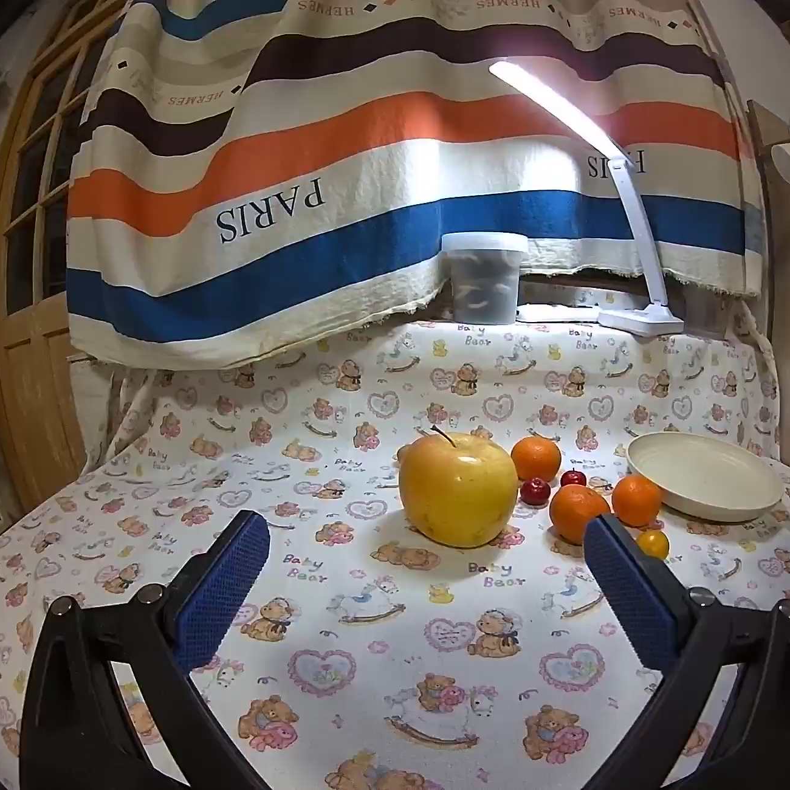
What horizontal direction, left or right, takes the big yellow apple to the cream plate located at (707,478) in this picture?
right
what's the camera-frame offset from the striped cloth located at (274,168) to the big yellow apple located at (457,481) (left/right, up/down, forward/back)? Report lengths in centimeters. Use signs: + is right and up and forward.
[+18.0, -30.1, -7.4]
With respect to the cream plate located at (707,478), does the striped cloth located at (274,168) appear down or up in the frame?
up
With the gripper camera view in mind, would the big yellow apple be wider than 20 centimeters? (yes/no)
no
